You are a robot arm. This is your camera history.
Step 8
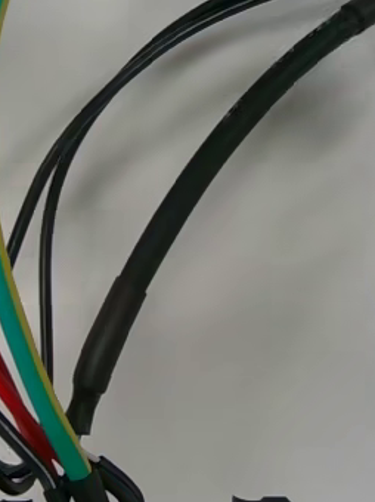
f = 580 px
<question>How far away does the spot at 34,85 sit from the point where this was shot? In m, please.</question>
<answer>I'd estimate 0.127 meters.</answer>
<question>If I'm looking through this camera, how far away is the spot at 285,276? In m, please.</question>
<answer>Looks like 0.148 meters.</answer>
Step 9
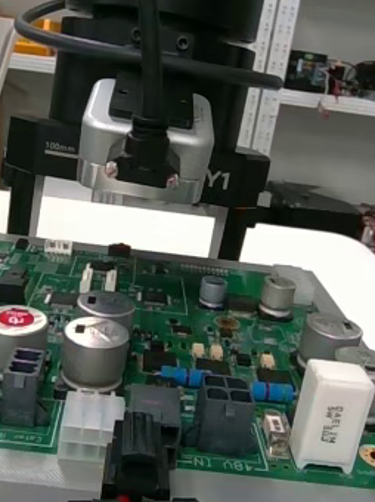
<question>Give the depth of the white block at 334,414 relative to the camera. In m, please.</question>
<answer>0.139 meters or so.</answer>
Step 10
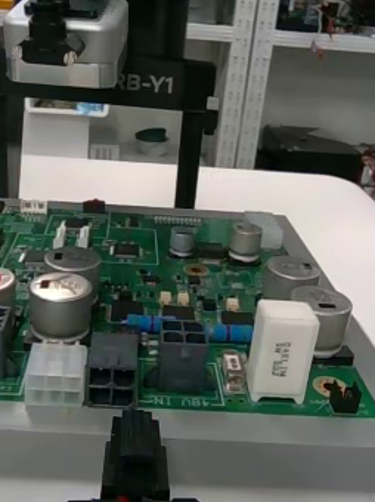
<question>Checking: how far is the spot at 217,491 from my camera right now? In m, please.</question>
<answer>About 0.150 meters from the camera.</answer>
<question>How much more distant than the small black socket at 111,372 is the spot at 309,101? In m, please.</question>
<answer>by 2.711 meters</answer>
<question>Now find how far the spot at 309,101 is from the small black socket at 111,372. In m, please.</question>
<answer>Estimated: 2.878 meters.</answer>
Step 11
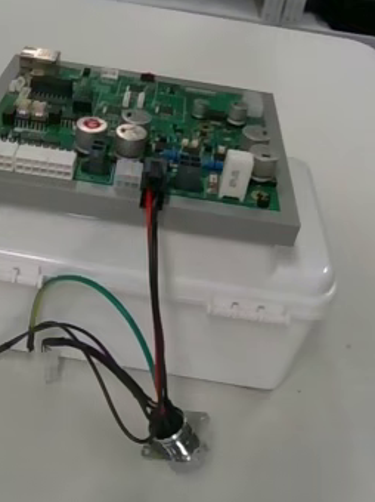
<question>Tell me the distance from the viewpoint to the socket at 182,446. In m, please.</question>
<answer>Roughly 0.331 meters from the viewpoint.</answer>
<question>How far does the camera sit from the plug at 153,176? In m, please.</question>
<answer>Approximately 0.307 meters.</answer>
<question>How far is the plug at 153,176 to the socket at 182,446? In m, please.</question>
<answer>approx 0.154 meters</answer>
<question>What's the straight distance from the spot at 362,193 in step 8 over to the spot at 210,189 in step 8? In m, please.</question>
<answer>Around 0.040 meters, point to point.</answer>
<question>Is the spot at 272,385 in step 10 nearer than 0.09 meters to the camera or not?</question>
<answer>no</answer>
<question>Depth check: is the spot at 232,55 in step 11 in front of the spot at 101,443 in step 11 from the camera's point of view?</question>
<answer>no</answer>
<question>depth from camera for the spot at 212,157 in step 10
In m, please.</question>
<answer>Roughly 2.629 meters.</answer>
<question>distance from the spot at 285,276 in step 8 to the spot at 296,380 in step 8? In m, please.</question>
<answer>Somewhere around 0.028 meters.</answer>
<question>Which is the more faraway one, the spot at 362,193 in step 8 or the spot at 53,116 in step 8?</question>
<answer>The spot at 362,193 in step 8, I'd say.</answer>
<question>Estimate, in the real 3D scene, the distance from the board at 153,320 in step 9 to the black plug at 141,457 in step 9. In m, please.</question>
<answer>That's roughly 0.099 meters.</answer>
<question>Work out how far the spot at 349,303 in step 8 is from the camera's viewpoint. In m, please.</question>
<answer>I'd estimate 0.154 meters.</answer>
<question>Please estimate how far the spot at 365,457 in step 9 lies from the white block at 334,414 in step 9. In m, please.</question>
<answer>About 0.022 meters apart.</answer>
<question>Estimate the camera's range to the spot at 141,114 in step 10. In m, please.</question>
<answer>Its depth is about 2.755 meters.</answer>
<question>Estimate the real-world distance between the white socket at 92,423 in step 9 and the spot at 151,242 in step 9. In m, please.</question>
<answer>Around 0.609 meters, point to point.</answer>
